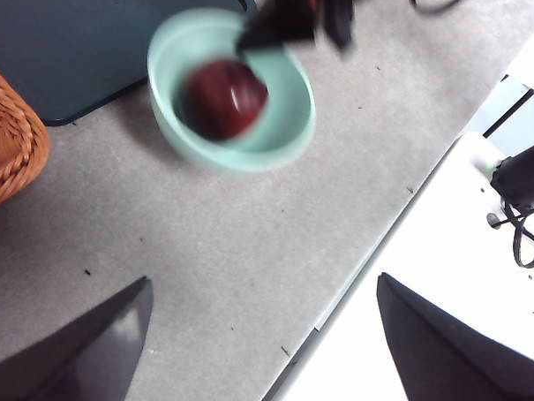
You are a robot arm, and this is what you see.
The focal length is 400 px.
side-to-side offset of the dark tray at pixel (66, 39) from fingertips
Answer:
Maybe 17.3 centimeters left.
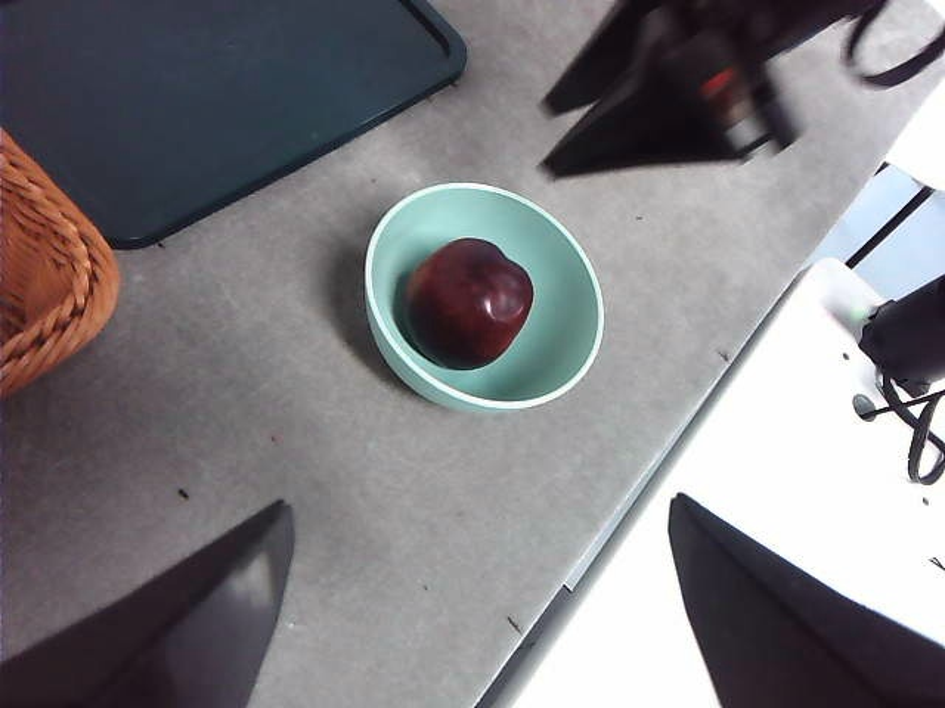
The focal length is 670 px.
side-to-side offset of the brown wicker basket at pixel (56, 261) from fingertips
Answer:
Maybe 15.9 centimeters left.
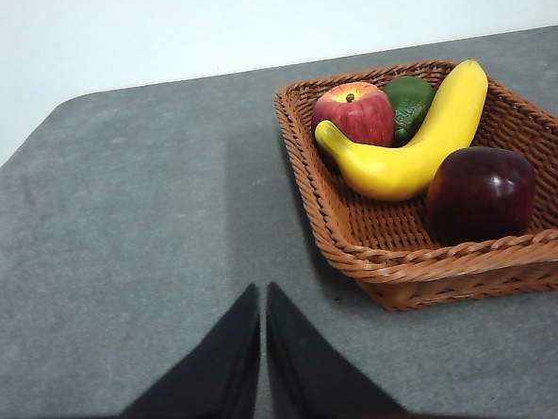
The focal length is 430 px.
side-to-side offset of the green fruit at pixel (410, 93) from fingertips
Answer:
Maybe 12.9 centimeters right.
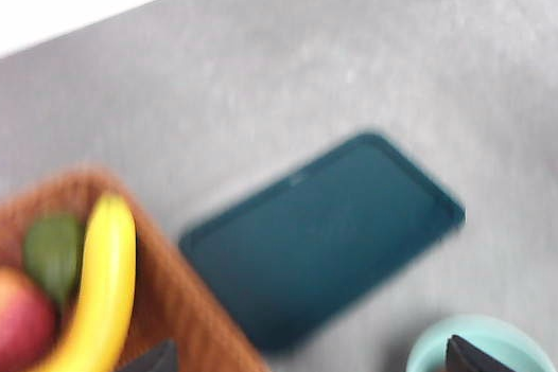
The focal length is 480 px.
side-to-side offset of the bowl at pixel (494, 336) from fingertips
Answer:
Maybe 15.2 centimeters right.
